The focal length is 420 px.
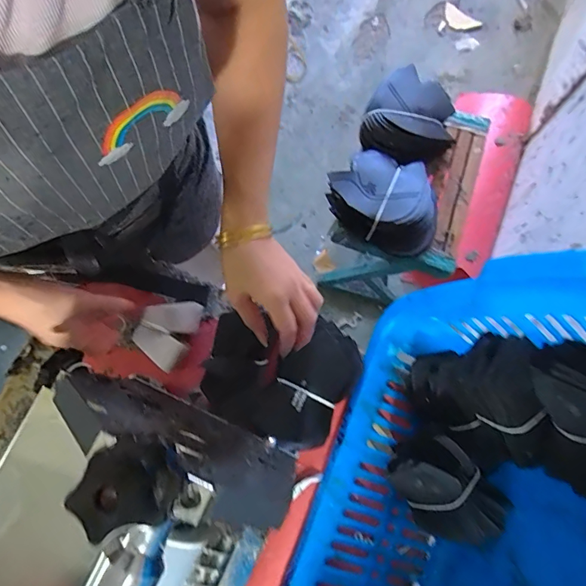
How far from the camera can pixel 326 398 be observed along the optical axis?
476 millimetres

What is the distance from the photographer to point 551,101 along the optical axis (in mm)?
1189

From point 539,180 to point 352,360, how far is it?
924 millimetres

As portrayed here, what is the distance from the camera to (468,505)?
0.423m

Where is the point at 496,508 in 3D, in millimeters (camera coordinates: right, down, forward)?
(210, 222, 423)

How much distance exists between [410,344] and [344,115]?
1140 mm

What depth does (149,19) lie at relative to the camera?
0.685 ft

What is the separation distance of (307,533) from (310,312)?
0.802 ft

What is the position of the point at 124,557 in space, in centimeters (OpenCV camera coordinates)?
(-10.7, 16.8, 26.4)

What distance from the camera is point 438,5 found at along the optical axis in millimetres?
1489

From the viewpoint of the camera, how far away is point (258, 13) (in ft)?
1.114

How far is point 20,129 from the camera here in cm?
20.2

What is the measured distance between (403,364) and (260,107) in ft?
1.054

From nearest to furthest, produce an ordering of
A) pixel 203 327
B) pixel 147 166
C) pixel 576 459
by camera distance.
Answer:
pixel 147 166 → pixel 576 459 → pixel 203 327

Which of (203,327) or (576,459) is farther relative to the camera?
(203,327)

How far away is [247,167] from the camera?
1.235 feet

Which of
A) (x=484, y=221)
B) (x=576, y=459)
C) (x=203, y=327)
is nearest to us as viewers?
(x=576, y=459)

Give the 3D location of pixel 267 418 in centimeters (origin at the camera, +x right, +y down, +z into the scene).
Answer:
(-2.9, 14.3, 47.2)

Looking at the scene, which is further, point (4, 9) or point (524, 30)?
point (524, 30)

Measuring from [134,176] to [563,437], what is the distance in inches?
16.72

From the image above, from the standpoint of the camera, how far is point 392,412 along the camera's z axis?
0.488 m

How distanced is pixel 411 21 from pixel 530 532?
1.636m

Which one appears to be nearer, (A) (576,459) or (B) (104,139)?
(B) (104,139)
